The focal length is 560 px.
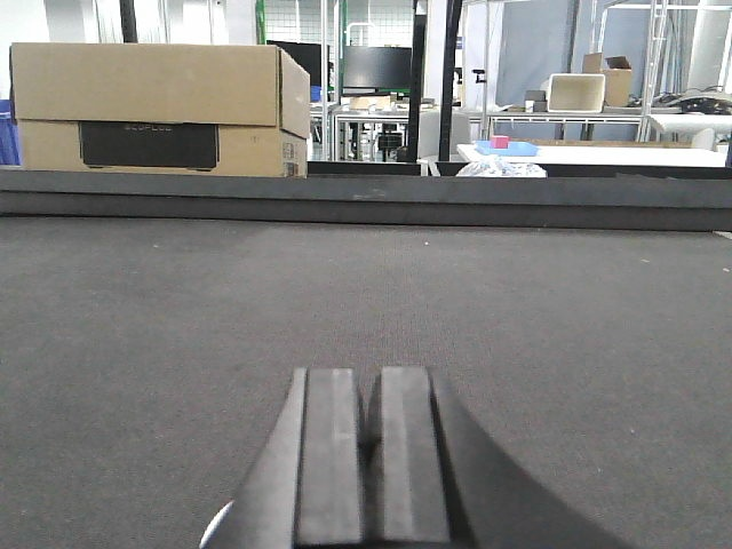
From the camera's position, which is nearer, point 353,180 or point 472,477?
point 472,477

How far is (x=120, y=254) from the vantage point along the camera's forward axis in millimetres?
792

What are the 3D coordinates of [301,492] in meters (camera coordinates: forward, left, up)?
(0.082, 0.009, -0.034)

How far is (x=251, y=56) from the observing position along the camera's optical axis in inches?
36.82

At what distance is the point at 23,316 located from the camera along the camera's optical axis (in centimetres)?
58.4

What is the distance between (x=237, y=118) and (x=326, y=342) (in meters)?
0.56

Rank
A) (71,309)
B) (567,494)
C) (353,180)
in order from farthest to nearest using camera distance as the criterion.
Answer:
(353,180)
(71,309)
(567,494)

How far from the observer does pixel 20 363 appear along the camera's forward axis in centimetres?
49.1

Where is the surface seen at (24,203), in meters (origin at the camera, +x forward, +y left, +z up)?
(0.995, 0.595, 0.092)

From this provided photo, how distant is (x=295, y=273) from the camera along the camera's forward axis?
28.39 inches

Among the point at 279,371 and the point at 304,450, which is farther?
the point at 279,371

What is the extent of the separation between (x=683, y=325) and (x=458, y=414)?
56.7 centimetres

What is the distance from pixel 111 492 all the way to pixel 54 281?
42.7cm

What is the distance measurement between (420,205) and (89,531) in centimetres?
72.4

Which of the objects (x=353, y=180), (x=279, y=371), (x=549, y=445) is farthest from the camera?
(x=353, y=180)

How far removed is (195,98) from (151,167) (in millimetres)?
143

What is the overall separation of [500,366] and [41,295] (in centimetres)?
50.4

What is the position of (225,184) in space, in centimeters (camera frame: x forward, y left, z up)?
(96.0, 23.8, 12.0)

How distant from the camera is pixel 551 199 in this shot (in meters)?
0.93

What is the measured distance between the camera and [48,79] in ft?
3.15

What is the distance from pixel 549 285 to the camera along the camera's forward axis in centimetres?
68.7

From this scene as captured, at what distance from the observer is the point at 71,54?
948 millimetres

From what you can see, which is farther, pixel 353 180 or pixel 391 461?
pixel 353 180
